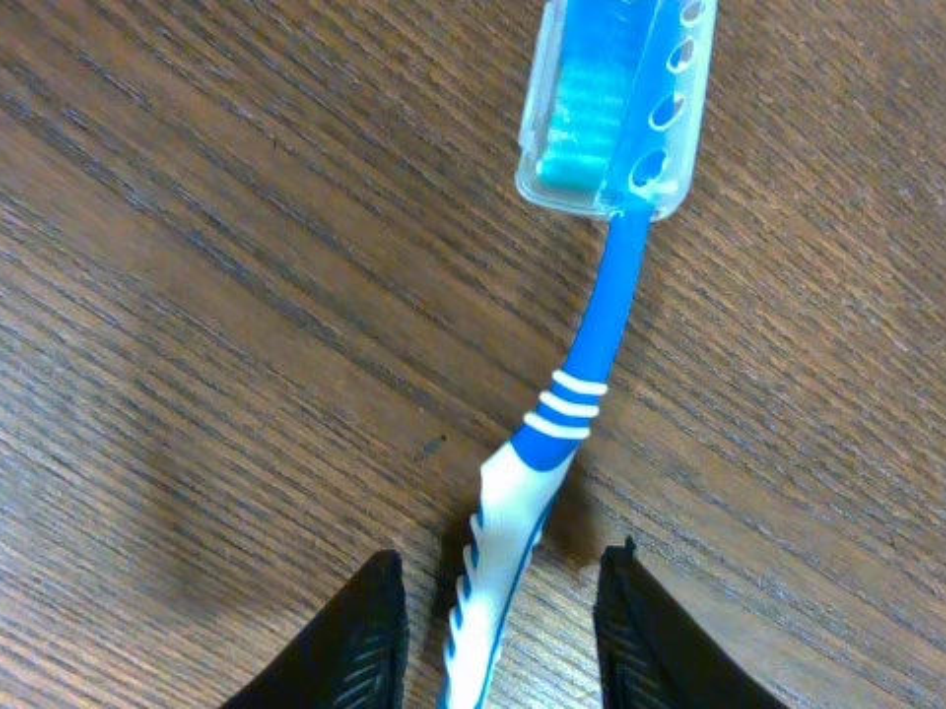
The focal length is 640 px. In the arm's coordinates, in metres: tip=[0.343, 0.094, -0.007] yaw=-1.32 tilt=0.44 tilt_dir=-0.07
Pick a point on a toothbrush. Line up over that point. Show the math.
Toothbrush: pixel (619, 67)
Where the gripper would land: (498, 578)
Offset right in the image: about 0.012 m
Offset up in the image: about 0.072 m
Image right, in the arm's axes = (cos(yaw), sin(yaw)) = (cos(-1.32), sin(-1.32)) = (0.248, -0.969)
Image up, in the arm's axes = (-sin(yaw), cos(yaw)) = (0.969, 0.248)
Move = offset right * image right + offset up * image up = 0.012 * (0.248, -0.969) + 0.072 * (0.969, 0.248) = (0.073, 0.006) m
New position = tip + move = (0.343, 0.094) + (0.073, 0.006) = (0.416, 0.100) m
Distance to move = sqrt(0.073^2 + 0.006^2) = 0.073 m
Lined up before moving (within 0.02 m)? 0.073 >= 0.02, so no
